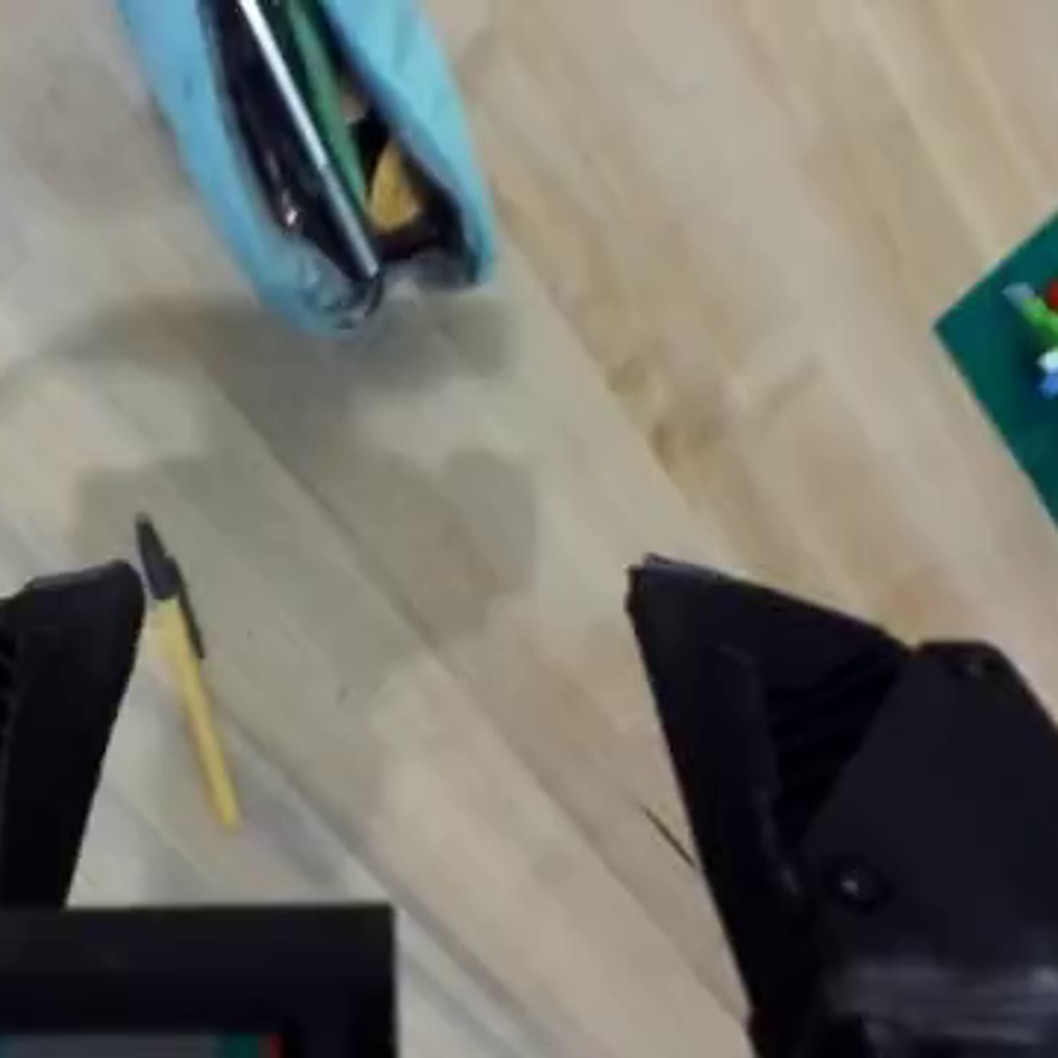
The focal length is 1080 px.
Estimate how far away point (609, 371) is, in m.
0.476
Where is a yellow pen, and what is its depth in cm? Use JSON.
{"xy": [177, 633], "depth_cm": 45.3}
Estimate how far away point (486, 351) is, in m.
0.463
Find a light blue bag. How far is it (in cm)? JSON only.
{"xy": [321, 298], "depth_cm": 39.3}
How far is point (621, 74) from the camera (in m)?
0.451
